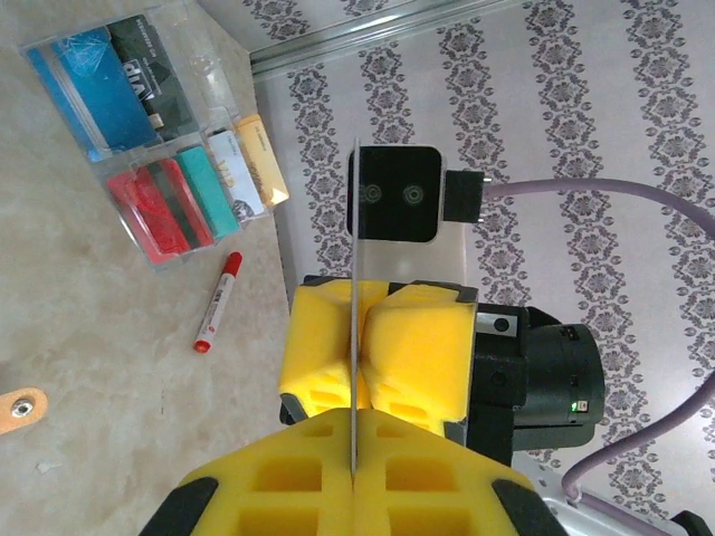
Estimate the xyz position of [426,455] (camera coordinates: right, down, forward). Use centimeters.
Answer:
(1.2, 3.0, 7.1)

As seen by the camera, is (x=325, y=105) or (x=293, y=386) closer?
(x=293, y=386)

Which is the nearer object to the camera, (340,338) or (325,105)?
(340,338)

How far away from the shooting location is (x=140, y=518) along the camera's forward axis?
0.342 m

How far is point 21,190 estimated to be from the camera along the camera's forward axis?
293mm

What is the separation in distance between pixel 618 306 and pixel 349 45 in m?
0.593

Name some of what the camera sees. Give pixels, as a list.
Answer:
- card (354, 290)

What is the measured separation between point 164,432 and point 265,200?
23.9cm

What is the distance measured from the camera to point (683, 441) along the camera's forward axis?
0.602 metres

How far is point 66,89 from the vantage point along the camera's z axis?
0.328 meters

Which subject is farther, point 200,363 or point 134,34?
point 200,363

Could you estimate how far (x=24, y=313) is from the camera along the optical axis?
281 millimetres

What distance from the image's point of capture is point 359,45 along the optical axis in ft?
2.430

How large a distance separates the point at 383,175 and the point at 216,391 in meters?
0.362

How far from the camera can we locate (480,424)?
0.551ft

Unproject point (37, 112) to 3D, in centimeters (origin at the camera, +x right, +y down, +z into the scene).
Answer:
(-22.7, -11.6, 31.5)

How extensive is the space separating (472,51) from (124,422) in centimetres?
70.2

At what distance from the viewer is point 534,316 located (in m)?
0.262
